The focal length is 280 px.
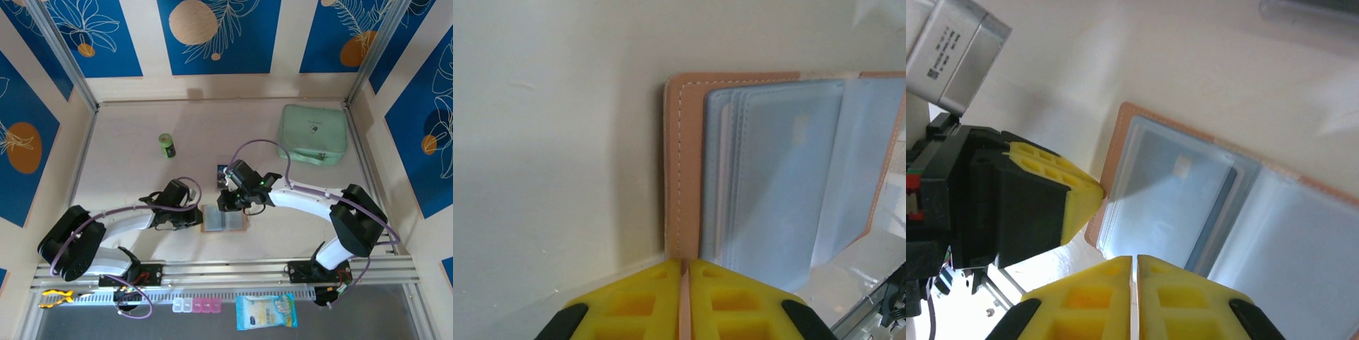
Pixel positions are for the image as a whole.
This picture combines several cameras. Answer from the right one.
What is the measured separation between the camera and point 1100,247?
0.640 feet

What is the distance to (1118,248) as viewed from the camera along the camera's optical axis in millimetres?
179

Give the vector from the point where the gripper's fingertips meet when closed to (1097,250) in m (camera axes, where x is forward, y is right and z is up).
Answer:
(0.109, -0.026, -0.025)

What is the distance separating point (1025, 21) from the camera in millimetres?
209

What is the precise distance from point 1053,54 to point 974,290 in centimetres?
28.2

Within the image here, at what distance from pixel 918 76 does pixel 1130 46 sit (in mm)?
106

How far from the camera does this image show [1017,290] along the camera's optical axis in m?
0.274

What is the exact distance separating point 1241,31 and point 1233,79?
22 millimetres

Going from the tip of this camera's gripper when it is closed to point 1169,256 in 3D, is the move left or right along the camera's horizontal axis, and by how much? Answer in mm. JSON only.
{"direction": "right", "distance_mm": 20}

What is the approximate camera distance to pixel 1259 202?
0.421 feet

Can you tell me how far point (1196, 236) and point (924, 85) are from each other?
0.139 meters

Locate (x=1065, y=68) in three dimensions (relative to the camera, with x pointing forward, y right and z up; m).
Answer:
(0.193, -0.046, 0.070)

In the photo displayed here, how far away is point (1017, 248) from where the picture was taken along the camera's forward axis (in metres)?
0.147

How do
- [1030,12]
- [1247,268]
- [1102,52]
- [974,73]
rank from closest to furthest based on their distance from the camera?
[974,73] < [1247,268] < [1102,52] < [1030,12]

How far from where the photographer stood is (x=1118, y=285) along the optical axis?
70 millimetres

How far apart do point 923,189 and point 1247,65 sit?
0.146 m

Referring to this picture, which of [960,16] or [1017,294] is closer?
[960,16]

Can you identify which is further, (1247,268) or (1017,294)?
(1017,294)

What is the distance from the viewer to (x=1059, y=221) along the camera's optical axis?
0.492ft

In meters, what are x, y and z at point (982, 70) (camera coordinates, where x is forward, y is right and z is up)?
(0.113, -0.061, 0.041)

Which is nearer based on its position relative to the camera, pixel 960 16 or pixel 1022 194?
pixel 960 16

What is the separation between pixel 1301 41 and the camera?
4.60 inches

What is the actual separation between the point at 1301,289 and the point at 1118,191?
10.6cm

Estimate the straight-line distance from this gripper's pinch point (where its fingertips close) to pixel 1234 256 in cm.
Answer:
6.7

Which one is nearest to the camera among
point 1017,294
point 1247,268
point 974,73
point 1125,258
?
point 1125,258

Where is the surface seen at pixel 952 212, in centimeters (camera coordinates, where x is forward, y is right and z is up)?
(11.3, -7.3, -1.7)

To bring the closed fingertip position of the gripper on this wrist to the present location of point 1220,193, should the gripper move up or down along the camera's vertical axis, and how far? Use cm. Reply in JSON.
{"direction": "up", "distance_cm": 2.2}
